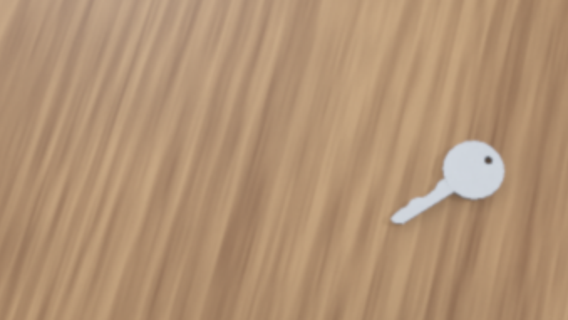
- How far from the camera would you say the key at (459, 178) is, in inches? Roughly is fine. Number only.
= 16
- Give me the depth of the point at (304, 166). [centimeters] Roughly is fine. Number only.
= 41
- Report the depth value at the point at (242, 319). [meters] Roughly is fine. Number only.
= 0.39
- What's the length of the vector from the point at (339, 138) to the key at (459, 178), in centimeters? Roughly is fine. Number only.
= 6
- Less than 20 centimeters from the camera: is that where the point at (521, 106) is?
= no
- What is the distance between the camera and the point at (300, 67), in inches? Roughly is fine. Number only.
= 17
